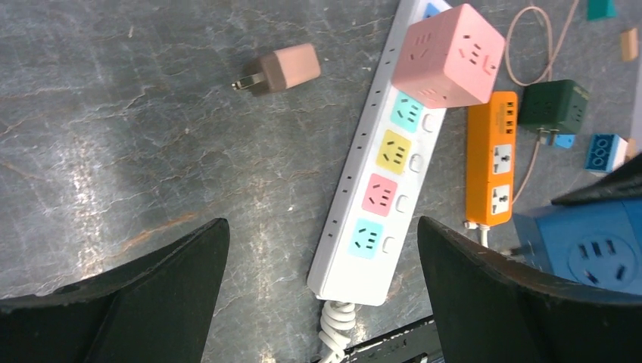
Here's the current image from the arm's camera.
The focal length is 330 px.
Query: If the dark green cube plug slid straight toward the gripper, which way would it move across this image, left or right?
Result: left
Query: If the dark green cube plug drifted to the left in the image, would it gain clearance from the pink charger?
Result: no
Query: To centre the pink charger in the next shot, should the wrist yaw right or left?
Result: right
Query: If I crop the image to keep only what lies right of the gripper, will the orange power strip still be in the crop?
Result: yes
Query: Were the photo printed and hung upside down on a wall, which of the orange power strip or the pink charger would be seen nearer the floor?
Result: the pink charger
